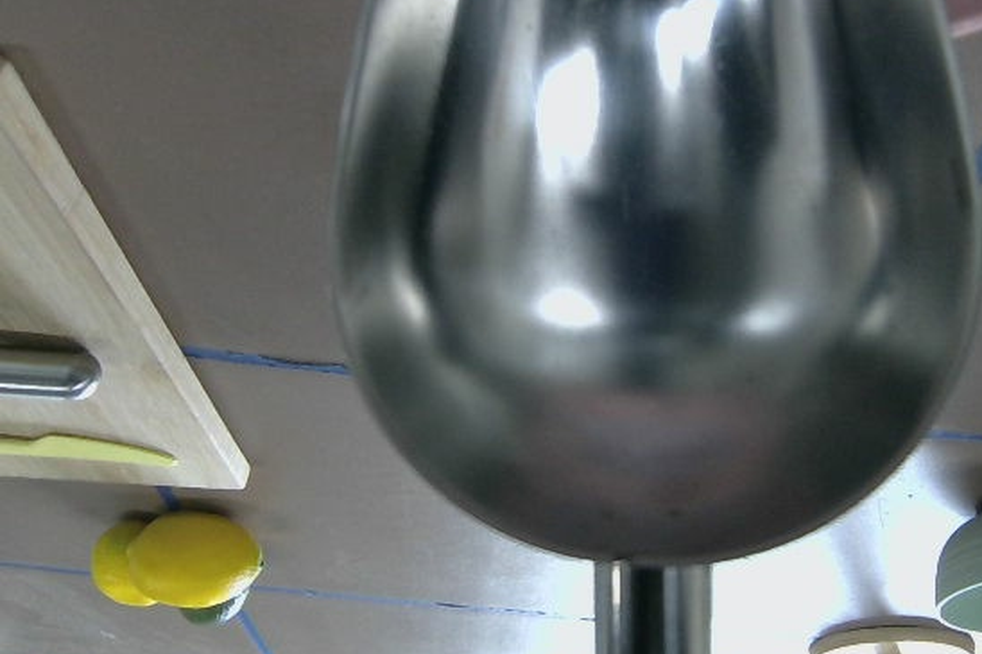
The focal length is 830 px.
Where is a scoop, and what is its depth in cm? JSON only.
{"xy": [658, 217], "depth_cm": 9.2}
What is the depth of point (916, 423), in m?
0.105
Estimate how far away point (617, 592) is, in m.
0.109
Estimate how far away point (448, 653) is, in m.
0.903
